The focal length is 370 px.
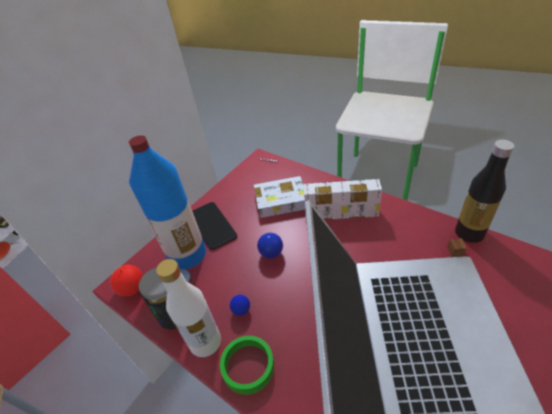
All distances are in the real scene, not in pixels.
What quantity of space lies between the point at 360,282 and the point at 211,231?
0.364 metres

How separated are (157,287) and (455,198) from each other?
192.0 centimetres

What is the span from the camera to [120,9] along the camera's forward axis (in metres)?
0.883

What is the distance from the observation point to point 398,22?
5.993 ft

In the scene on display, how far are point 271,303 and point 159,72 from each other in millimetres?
715

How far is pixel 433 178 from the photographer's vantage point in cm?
223.9

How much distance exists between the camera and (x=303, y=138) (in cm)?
268.7

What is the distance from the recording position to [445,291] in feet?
2.285

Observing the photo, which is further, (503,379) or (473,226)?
(473,226)

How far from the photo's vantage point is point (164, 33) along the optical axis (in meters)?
1.001

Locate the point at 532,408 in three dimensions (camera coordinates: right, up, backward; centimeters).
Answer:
(38.0, -29.8, -54.7)

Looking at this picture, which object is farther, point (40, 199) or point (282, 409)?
point (40, 199)

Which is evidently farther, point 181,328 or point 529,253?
point 529,253

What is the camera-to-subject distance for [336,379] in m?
0.447

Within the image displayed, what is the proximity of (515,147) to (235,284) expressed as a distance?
233.3cm

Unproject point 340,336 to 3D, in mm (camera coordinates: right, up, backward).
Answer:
(89, -180, -513)

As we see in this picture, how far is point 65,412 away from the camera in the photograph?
1489mm

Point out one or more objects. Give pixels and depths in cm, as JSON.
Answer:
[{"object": "box", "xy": [279, 197], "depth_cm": 90.1}, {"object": "bottle", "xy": [485, 195], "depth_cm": 69.4}, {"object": "ball", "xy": [270, 245], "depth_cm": 77.2}]
